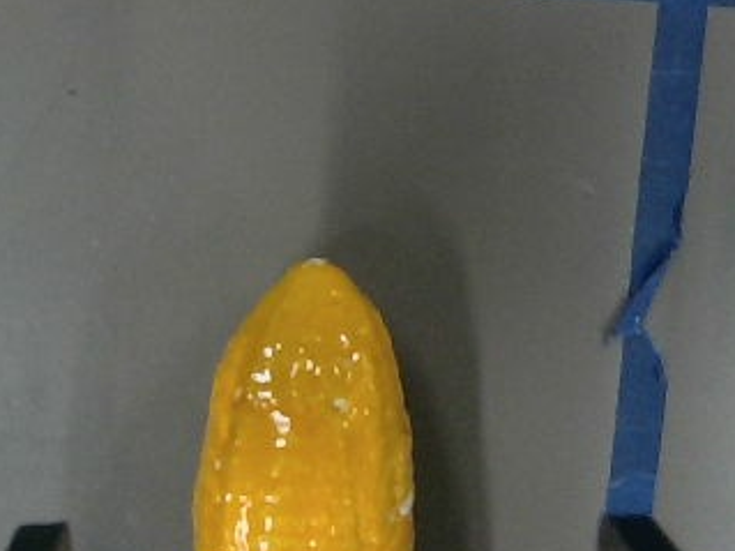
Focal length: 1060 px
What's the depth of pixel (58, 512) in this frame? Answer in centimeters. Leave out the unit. 21.7
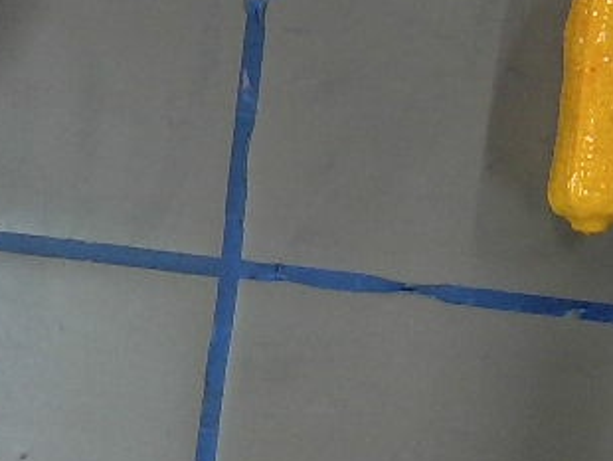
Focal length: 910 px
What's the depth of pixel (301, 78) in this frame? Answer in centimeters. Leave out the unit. 45.2
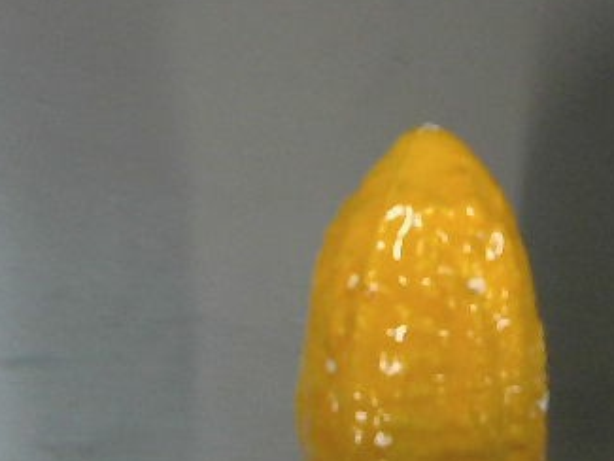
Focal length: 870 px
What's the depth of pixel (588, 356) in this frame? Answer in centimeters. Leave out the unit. 23.9
